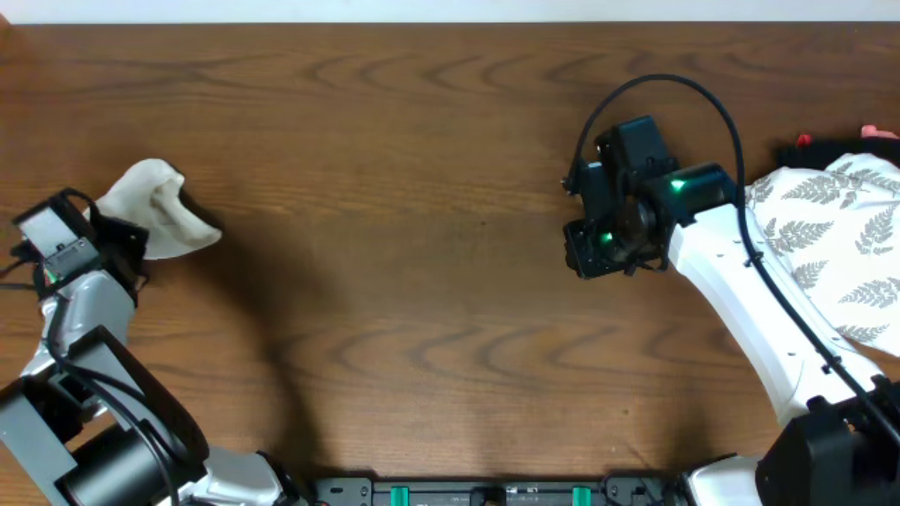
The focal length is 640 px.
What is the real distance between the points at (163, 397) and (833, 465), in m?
0.470
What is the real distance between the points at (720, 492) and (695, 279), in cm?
23.4
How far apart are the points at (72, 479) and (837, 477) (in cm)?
51.3
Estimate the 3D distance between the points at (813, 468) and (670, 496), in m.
0.331
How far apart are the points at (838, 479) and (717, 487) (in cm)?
22.4
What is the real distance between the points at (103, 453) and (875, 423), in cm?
55.0
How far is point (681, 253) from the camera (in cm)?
53.7
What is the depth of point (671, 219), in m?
0.529
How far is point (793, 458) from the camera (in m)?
0.428
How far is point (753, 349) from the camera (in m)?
0.484
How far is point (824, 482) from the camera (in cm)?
41.5
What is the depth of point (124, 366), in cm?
45.3
